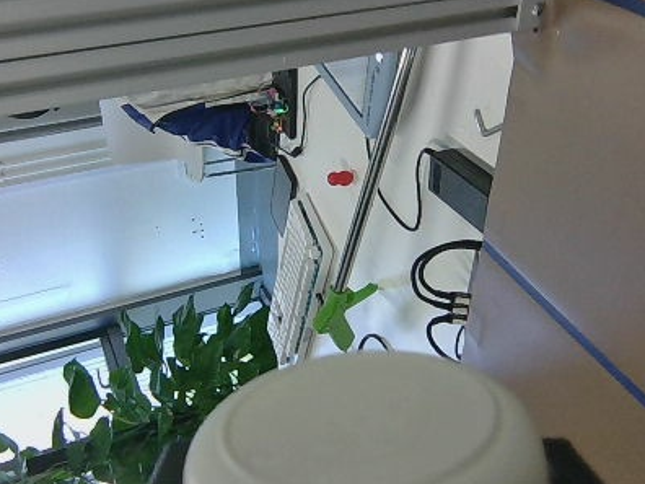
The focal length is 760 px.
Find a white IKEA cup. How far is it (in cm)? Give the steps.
Location: (367, 470)
Opposite edges: (184, 472), (546, 472)
Apparent size = 546 − 184 = 362 px
Real size ≈ 5.6 cm
Distance from the camera = focal length × real size ÷ apparent size = 760 × 5.6 ÷ 362 = 11.8 cm
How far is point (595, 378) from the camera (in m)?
0.56
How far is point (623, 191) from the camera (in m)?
0.50
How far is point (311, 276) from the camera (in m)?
1.25
